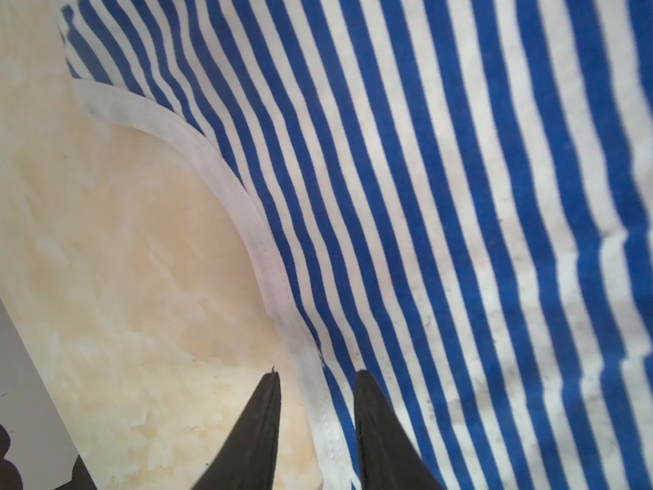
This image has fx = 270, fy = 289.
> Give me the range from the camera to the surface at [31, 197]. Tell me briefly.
About 13.9 centimeters from the camera.
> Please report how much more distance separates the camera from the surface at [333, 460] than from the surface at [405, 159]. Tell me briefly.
3.9 centimeters, approximately.
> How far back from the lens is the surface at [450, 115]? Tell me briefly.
Looks like 7.7 centimeters.
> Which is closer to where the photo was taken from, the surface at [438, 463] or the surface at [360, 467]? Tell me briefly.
The surface at [360, 467], I think.
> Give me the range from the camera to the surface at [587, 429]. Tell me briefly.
About 8.8 centimeters.
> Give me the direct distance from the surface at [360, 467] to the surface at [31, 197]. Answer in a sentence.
It comes to 19.8 centimeters.
